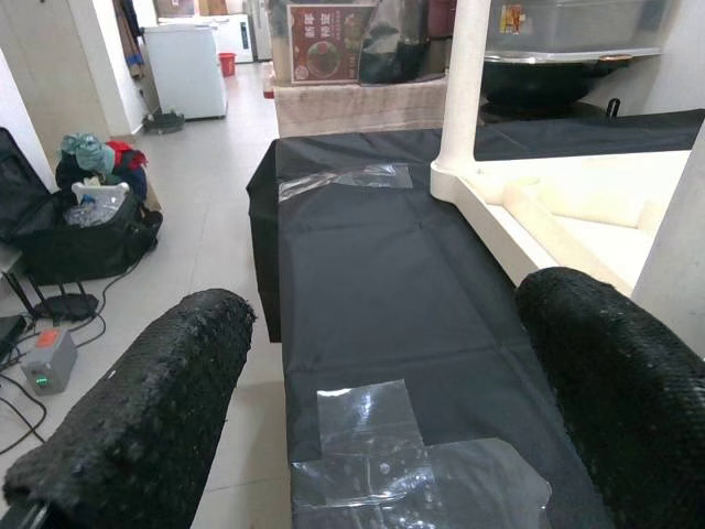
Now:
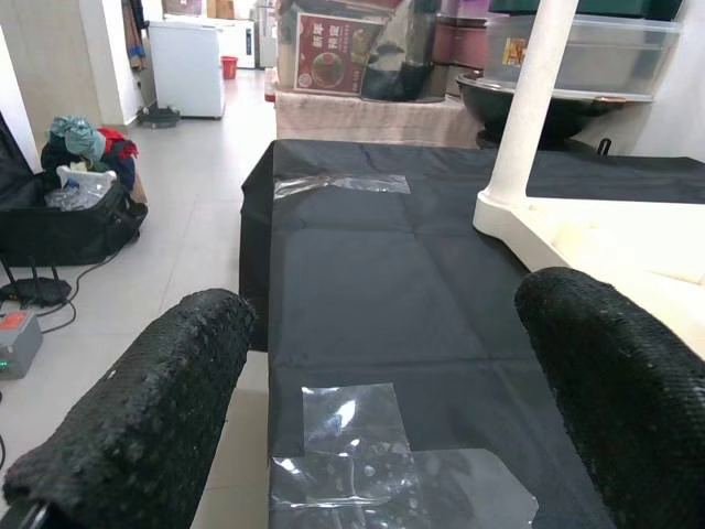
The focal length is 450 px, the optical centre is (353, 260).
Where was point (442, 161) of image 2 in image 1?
hidden
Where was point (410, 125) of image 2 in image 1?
[411, 105]
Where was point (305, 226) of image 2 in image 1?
[310, 226]
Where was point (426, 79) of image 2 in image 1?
[424, 57]
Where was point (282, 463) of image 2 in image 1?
[301, 467]
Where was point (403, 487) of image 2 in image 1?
[419, 482]
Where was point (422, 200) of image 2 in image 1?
[425, 186]
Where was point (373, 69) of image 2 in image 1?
[369, 53]
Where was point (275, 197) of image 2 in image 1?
[280, 200]
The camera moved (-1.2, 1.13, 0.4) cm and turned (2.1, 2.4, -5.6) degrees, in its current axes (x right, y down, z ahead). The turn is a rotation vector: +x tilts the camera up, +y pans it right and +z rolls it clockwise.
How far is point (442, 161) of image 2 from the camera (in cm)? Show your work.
Match in image 1: hidden, so can't triangulate
Depth ≈ 67.8 cm
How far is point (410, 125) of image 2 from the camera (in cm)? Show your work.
Match in image 1: (411, 105)
Lens distortion: small
Corrected for the turn = (411, 105) rotated by (-2.1, -2.4, 5.6) degrees = (405, 129)
Shift in x = 405 - 410 = -5 px, too small to triangulate
Depth ≈ 118.0 cm
